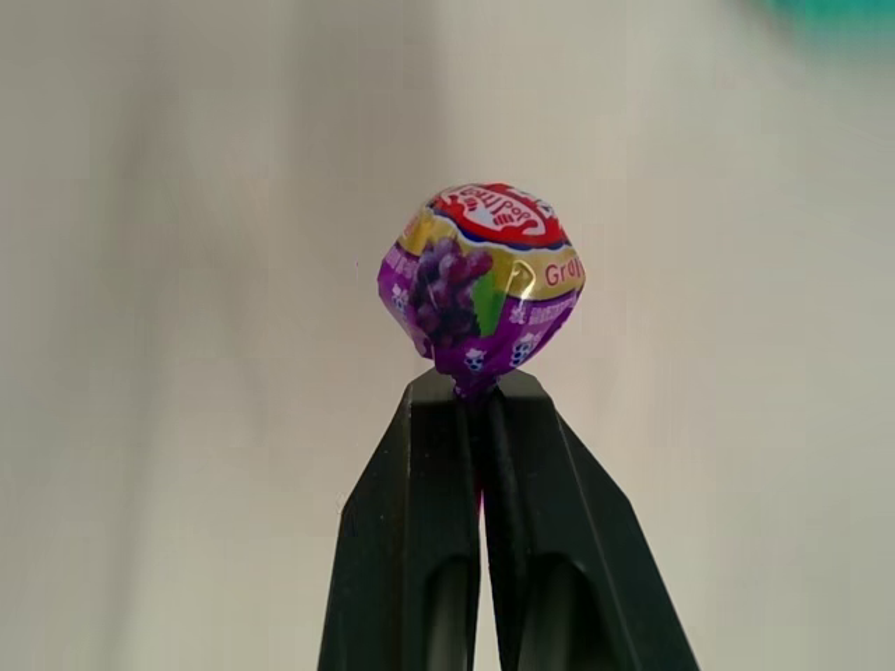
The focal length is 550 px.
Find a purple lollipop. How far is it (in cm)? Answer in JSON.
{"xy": [480, 288], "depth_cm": 7.3}
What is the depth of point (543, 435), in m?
0.072
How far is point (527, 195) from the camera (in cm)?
8.3
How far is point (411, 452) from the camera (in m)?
0.069
